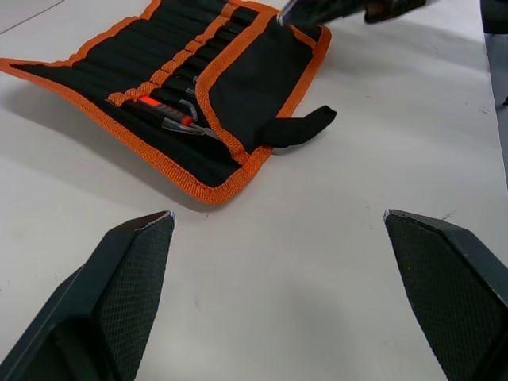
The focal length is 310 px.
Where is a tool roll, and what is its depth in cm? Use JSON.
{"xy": [198, 82], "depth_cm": 20.7}
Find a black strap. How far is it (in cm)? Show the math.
Location: (282, 132)
Edges: (256, 139), (332, 120)
Size in the image = √((332 − 256)² + (139 − 120)²) = 78 px
True size ≈ 5.2 cm
Depth = focal length × true size / size in the image = 310 × 5.2 / 78 = 20.7 cm
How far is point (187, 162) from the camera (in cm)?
16.7
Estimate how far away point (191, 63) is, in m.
0.230
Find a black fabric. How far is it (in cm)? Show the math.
Location: (252, 89)
Edges: (231, 64), (285, 101)
Size in the image = √((285 − 231)² + (101 − 64)²) = 65 px
True size ≈ 4.8 cm
Depth = focal length × true size / size in the image = 310 × 4.8 / 65 = 22.9 cm
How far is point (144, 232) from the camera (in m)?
0.076
